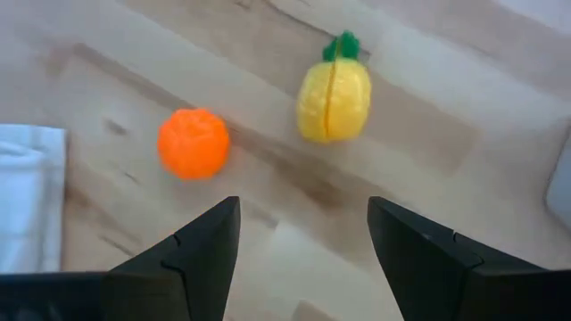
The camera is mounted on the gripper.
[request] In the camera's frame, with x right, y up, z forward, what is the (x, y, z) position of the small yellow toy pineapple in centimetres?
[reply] [3.0, 3.6, 17.5]
